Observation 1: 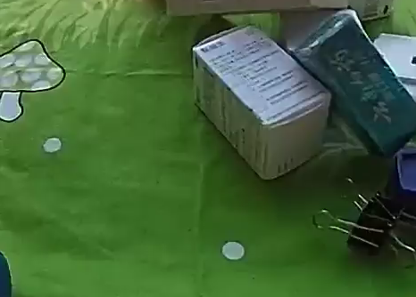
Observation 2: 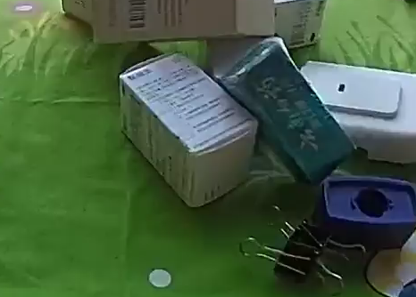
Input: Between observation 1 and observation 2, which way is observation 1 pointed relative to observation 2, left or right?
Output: left
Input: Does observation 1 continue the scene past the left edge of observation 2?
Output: yes
